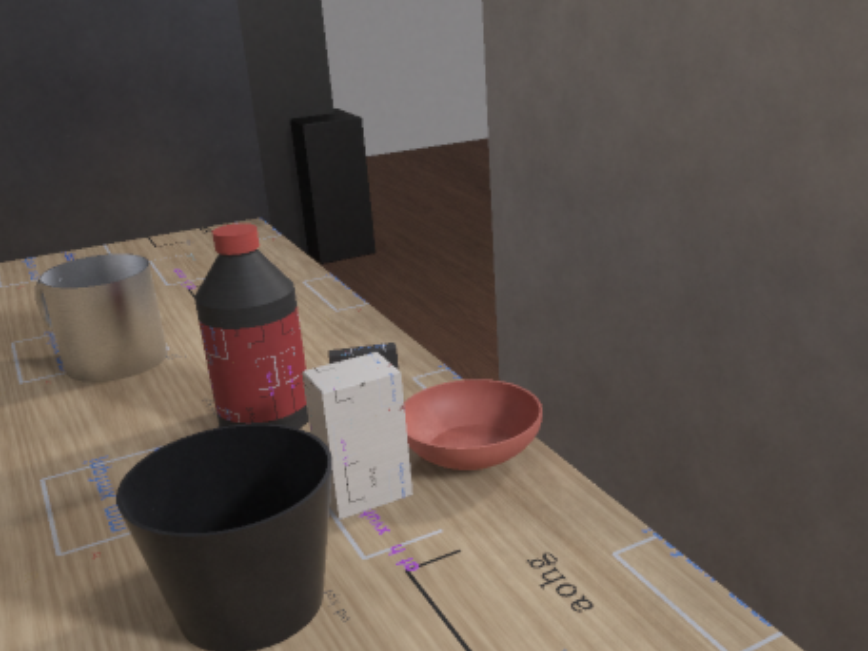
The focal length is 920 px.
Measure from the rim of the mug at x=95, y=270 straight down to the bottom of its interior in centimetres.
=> around 8.0 centimeters
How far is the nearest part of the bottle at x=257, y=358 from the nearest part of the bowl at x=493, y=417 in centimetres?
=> around 8.6 centimeters
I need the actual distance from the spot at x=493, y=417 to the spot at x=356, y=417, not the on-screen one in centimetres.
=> around 13.8 centimeters
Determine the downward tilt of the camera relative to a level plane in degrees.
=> around 23°
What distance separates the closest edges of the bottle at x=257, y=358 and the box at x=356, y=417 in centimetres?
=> around 8.8 centimeters
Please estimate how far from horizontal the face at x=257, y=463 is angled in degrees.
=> around 80°
